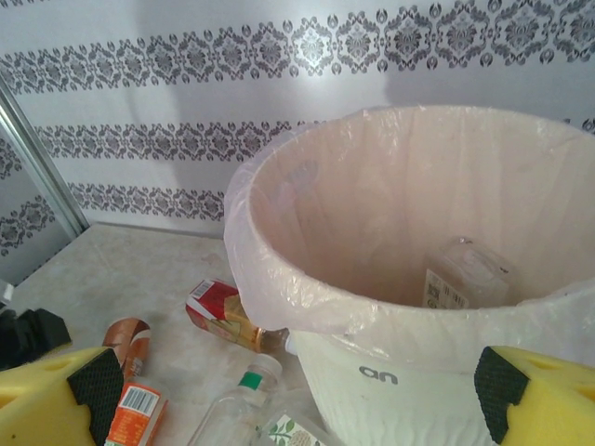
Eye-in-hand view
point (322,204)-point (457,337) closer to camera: point (457,337)
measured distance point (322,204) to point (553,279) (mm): 220
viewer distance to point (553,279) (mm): 316
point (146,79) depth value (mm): 585
